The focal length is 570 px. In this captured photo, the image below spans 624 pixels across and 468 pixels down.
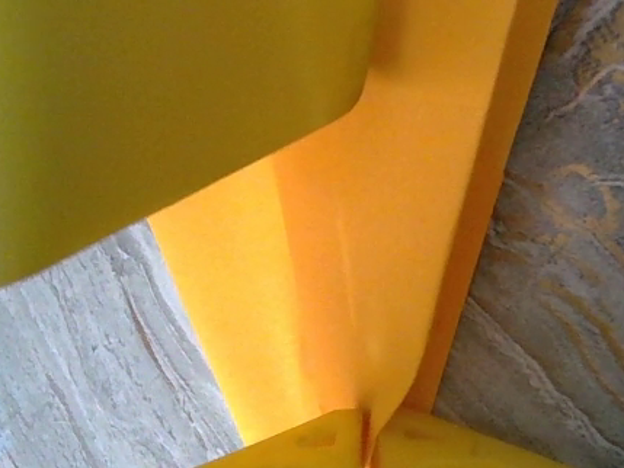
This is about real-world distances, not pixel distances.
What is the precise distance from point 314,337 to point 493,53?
54mm

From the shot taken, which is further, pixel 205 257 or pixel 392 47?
pixel 205 257

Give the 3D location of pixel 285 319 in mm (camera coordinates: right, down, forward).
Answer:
(-4, 15, 100)

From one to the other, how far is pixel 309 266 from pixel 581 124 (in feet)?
0.155

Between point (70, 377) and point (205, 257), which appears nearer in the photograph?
point (205, 257)

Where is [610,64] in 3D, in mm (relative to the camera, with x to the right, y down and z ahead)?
(33, -19, 59)

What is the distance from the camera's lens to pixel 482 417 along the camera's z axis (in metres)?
0.081

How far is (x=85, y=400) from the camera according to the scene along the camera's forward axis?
0.536ft

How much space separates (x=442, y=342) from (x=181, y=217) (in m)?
0.056

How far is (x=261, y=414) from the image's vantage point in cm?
11.2

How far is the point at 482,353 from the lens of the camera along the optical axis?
0.079 meters

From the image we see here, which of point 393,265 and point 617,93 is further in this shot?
point 393,265

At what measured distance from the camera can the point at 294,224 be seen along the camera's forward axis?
93 mm

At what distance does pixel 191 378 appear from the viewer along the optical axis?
0.127 metres

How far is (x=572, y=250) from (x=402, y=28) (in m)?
0.035

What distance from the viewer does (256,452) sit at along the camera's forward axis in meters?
0.076

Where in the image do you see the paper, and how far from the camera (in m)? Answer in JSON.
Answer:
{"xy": [394, 160], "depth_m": 0.077}

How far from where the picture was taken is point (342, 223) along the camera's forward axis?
3.37 inches
